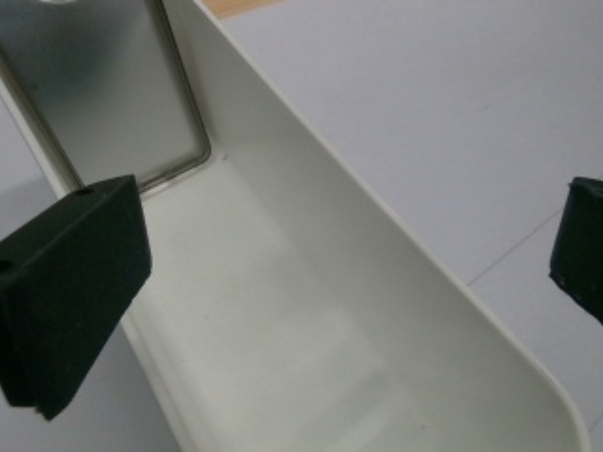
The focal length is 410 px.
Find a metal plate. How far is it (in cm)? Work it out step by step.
Location: (102, 85)
Opposite edges: (31, 103), (178, 55)
Apparent size = √((178 − 31)² + (103 − 55)²) = 155 px
Real size ≈ 7.8 cm
Depth = focal length × real size ÷ apparent size = 410 × 7.8 ÷ 155 = 20.6 cm
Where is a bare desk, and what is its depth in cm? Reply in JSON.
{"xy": [507, 121], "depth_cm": 32.7}
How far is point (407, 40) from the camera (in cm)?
36.9
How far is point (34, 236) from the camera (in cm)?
6.4
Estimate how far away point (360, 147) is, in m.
0.29
